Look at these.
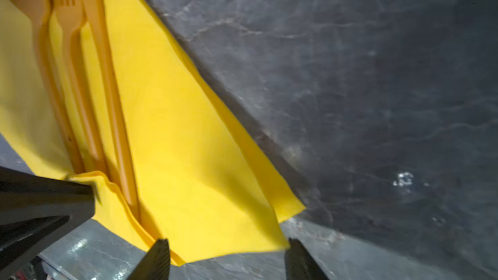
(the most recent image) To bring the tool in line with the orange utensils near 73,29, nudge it left.
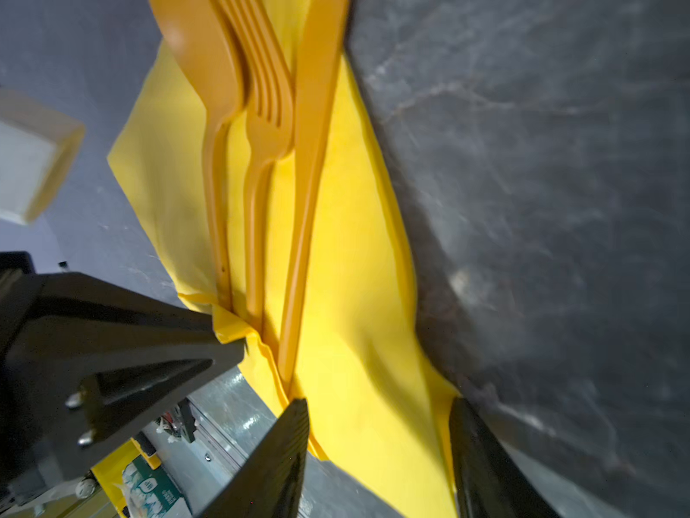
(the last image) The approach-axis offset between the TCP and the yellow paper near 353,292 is two centimetres.
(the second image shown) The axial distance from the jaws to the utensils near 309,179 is three centimetres.
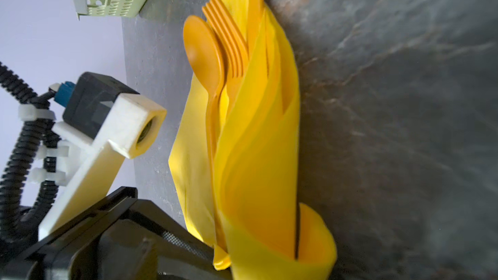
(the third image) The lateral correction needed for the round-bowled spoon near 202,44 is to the left.
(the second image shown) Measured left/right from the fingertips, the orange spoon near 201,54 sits six centimetres left.
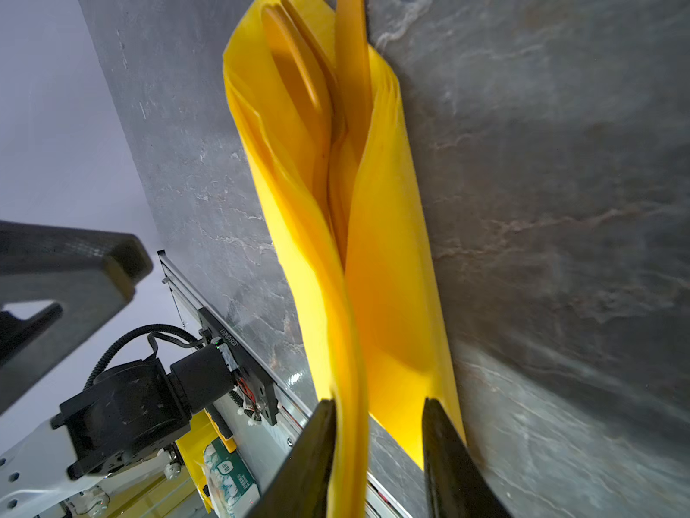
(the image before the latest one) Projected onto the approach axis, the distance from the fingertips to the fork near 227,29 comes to seven centimetres.
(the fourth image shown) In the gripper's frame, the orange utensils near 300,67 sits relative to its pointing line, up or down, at nine centimetres up.
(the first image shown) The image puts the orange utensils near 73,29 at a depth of twelve centimetres.
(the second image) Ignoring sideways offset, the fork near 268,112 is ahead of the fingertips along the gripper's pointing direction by four centimetres.
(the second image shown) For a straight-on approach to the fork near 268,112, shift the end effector three centimetres left and eight centimetres up.
